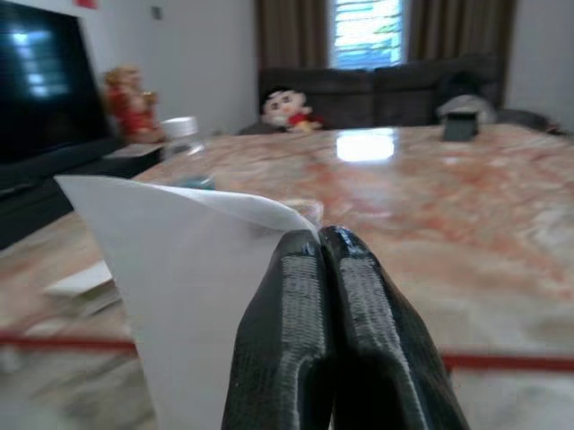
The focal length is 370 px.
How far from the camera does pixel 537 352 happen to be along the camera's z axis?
23.6cm

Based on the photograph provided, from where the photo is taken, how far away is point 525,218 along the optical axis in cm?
41.6

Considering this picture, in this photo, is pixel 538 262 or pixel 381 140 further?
pixel 381 140

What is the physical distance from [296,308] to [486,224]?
0.412 m

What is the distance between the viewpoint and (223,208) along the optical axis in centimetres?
10.6

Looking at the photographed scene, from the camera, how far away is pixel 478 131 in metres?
0.867

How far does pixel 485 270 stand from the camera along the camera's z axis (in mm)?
323

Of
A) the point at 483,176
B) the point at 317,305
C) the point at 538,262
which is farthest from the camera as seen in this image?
the point at 483,176

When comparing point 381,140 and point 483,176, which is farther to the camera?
point 381,140

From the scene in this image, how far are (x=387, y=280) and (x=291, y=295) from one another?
1.9 centimetres

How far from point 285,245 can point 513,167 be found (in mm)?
643

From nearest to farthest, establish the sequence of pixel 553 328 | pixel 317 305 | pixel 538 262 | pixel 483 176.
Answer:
pixel 317 305 → pixel 553 328 → pixel 538 262 → pixel 483 176

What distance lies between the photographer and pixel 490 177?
0.552m

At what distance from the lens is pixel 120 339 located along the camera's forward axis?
0.276 meters

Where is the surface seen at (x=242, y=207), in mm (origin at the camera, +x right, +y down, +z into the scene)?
(-14, -3, 103)

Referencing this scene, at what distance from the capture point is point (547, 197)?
46.8cm

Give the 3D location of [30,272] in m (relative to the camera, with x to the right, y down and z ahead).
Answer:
(-0.277, 0.060, 0.382)

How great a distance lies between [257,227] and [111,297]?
254mm

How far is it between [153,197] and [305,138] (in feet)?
2.795

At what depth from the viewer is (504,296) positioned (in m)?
0.287

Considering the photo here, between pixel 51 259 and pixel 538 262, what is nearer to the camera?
pixel 538 262

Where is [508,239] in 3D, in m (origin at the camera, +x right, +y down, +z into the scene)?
(0.224, 0.024, 0.372)
